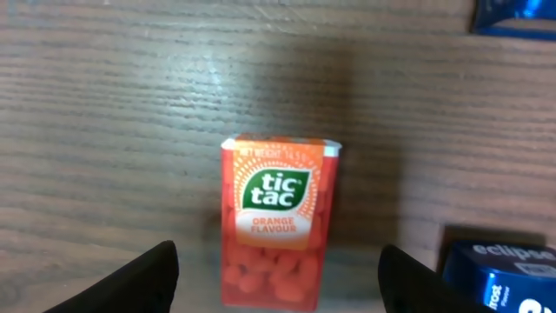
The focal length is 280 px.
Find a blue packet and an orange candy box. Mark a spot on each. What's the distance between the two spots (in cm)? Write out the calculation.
Blue packet: at (500, 13), depth ≈ 8.6 cm
Orange candy box: at (279, 169), depth ≈ 8.9 cm
Offset in the image plane ≈ 8.4 cm
Depth offset = 8.9 − 8.6 = 0.3 cm
Distance = √(offset in the image plane² + depth offset²) = √(8.4² + 0.3²) = 8.4 cm
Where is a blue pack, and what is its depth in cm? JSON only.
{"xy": [500, 274], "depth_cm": 8.7}
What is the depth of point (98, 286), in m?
0.068
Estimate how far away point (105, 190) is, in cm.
10.9
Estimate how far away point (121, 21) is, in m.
0.094
